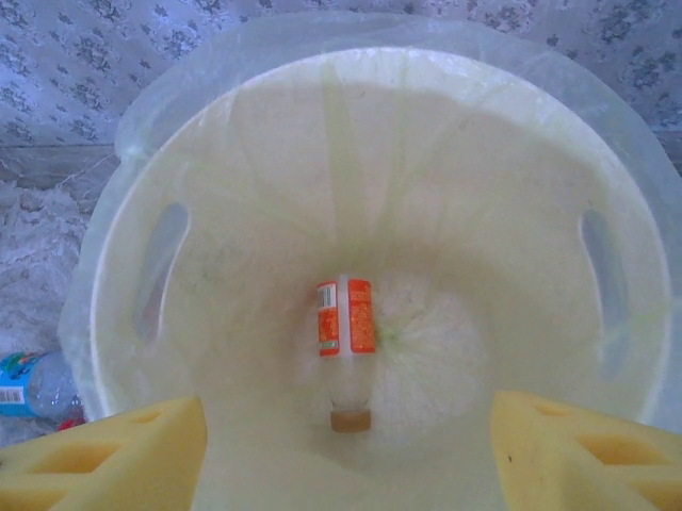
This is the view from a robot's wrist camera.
Is the bin seen at (639, 320) less than 10 inches away from where the picture was taken? Yes or no?
Answer:
yes
If I'm looking through this camera, how far away is the spot at (22, 391) (inches)? Just the number.
Answer:
17.1
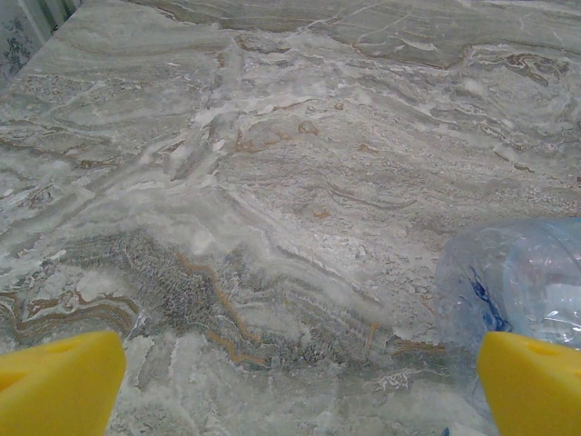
Is the spot at (46, 184) less than 5 inches away from where the picture was taken? Yes or no?
Answer:
no
If I'm looking through this camera, how far away is the spot at (324, 368) (inches)? Just the number.
Answer:
5.8
